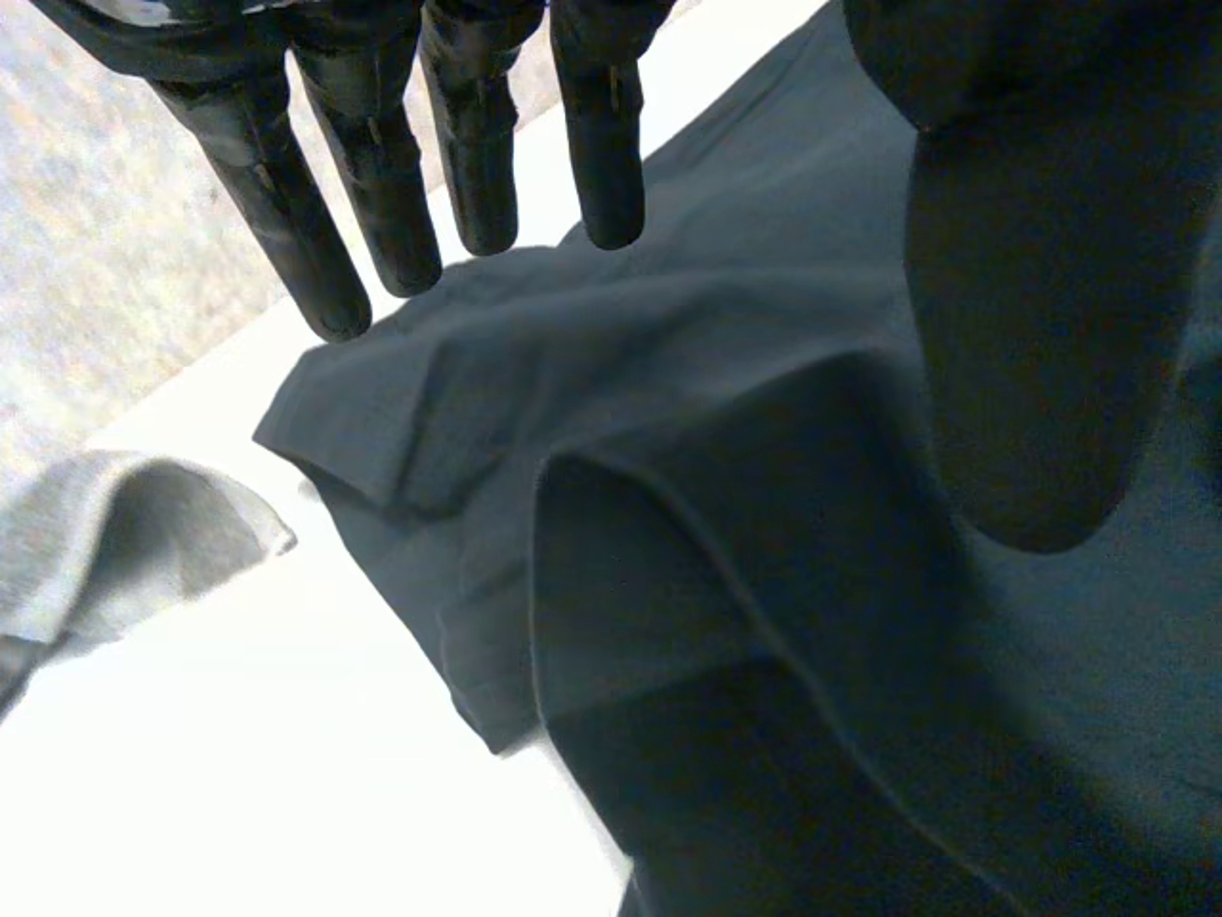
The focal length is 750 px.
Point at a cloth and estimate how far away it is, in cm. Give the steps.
Position in the image: (117, 535)
Opposite edges: (56, 465), (144, 619)
Apparent size = √((144 − 56)² + (619 − 465)²) = 177 px
Real size ≈ 8.5 cm
Distance = focal length × real size ÷ apparent size = 750 × 8.5 ÷ 177 = 36.0 cm
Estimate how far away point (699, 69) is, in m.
0.57
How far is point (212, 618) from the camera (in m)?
0.33
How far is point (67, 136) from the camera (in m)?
0.56
